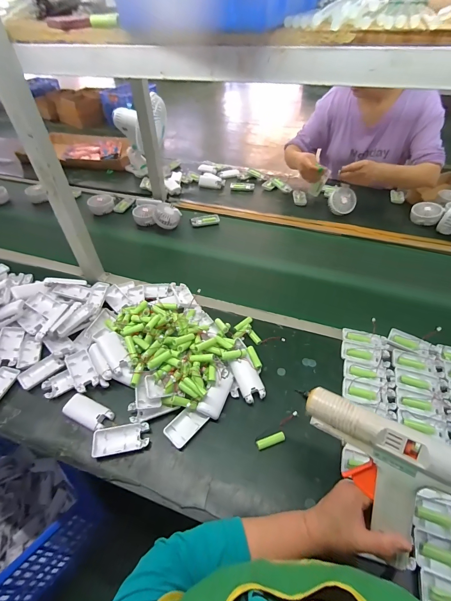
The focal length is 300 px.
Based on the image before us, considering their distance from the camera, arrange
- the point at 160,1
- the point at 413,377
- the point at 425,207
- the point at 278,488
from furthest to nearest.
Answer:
the point at 425,207, the point at 413,377, the point at 278,488, the point at 160,1

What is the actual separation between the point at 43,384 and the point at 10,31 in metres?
0.623

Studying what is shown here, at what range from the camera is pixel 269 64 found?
418 millimetres

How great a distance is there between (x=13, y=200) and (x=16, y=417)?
3.361 ft

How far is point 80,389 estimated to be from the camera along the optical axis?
1.941ft

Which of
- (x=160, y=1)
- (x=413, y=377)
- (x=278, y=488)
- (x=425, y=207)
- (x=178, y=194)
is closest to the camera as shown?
(x=160, y=1)

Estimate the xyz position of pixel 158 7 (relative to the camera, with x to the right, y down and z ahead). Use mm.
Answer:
(-88, -382, 389)

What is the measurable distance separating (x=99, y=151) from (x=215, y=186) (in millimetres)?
710

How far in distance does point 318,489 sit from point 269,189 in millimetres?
1072

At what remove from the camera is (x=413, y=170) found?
1.006 metres

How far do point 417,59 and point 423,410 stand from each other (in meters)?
0.550

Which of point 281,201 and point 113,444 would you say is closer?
point 113,444

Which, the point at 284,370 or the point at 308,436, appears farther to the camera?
the point at 284,370

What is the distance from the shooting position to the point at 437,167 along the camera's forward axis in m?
1.020

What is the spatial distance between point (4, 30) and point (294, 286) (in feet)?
3.572

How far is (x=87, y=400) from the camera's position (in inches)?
22.93

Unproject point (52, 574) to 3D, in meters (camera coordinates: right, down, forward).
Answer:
(-0.499, 0.790, 0.861)

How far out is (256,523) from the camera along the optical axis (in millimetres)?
416

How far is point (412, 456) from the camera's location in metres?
0.341

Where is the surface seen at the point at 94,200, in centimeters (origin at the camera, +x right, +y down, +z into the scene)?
(-48.0, -37.0, 110.1)

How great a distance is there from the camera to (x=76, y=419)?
565mm

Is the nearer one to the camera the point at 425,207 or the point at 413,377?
the point at 413,377

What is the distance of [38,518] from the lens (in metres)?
1.033
